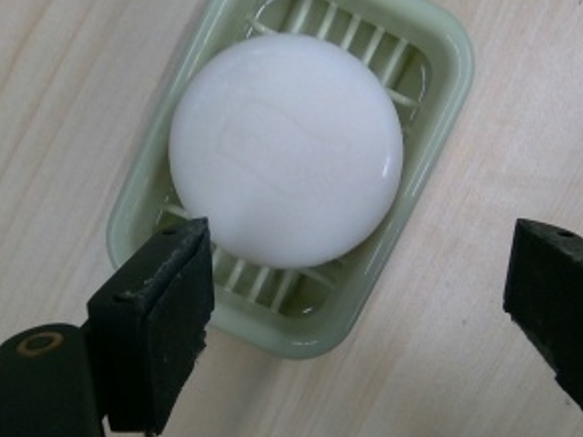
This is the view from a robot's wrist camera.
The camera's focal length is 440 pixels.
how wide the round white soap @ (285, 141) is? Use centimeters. 6.3
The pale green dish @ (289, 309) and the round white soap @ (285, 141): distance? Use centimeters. 6.8
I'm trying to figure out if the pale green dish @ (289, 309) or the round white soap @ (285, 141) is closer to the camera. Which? round white soap
